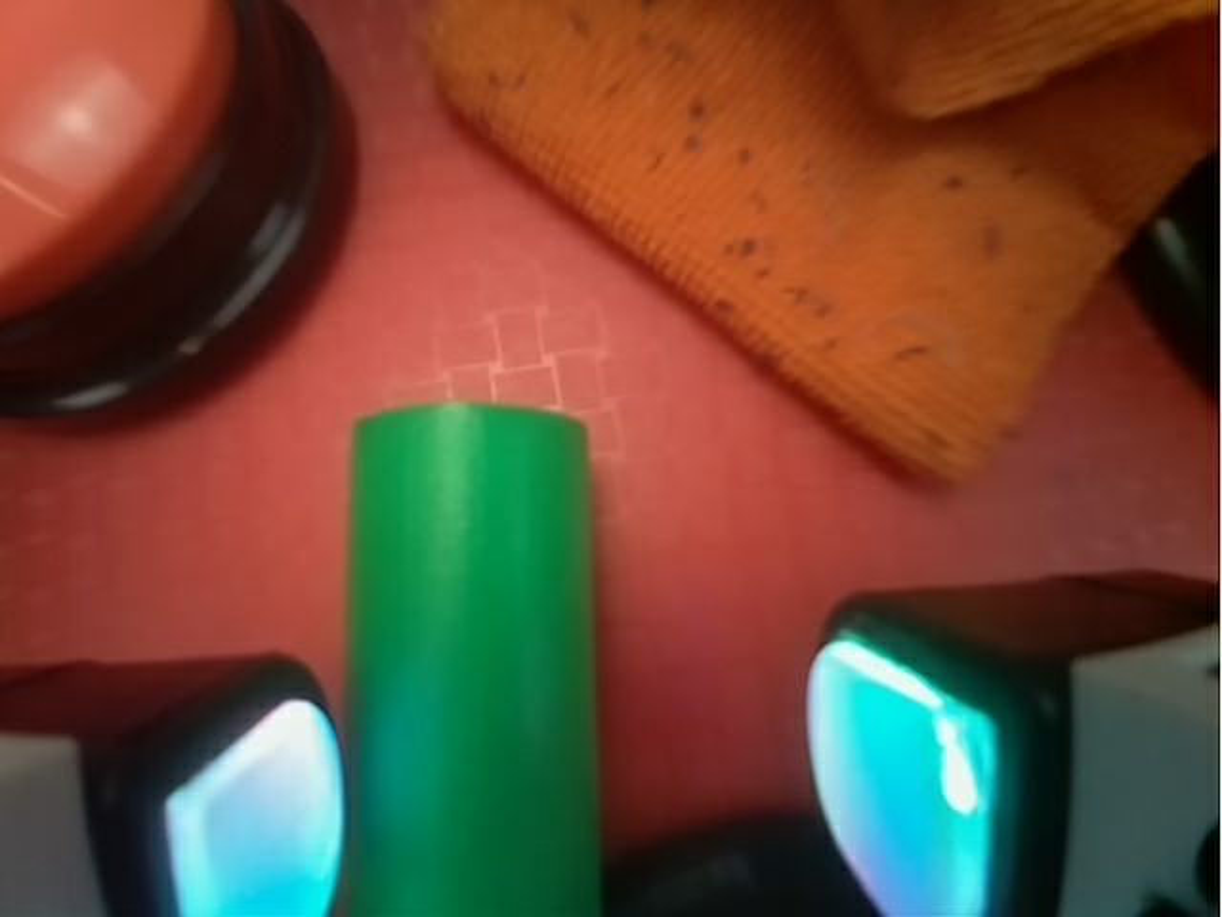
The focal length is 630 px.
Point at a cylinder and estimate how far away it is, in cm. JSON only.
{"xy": [472, 759], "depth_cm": 6.5}
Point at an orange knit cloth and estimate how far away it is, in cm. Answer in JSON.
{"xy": [902, 256], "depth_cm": 8.9}
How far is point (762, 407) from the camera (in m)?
0.10
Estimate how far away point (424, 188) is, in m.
0.10
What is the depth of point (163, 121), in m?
0.07
